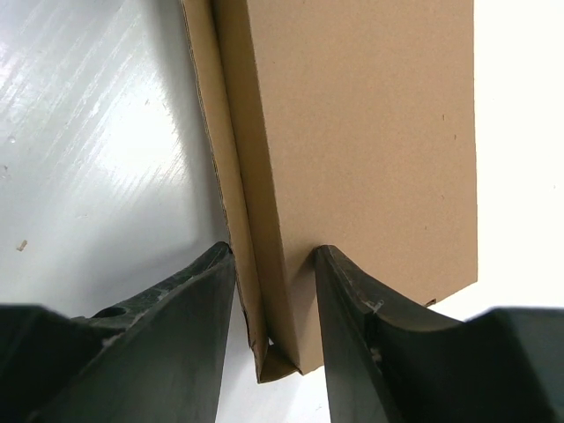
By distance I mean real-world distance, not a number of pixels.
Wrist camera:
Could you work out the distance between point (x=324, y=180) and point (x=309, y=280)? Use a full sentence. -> Taking depth into account, point (x=324, y=180) and point (x=309, y=280) are 43 mm apart.
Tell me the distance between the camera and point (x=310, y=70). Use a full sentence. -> In camera coordinates, point (x=310, y=70) has a depth of 131 mm.
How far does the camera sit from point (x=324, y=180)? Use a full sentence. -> In this image, the depth of point (x=324, y=180) is roughly 142 mm.
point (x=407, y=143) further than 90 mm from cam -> Yes
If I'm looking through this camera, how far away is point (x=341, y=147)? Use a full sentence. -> In camera coordinates, point (x=341, y=147) has a depth of 143 mm.
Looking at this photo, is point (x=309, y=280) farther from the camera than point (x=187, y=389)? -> Yes
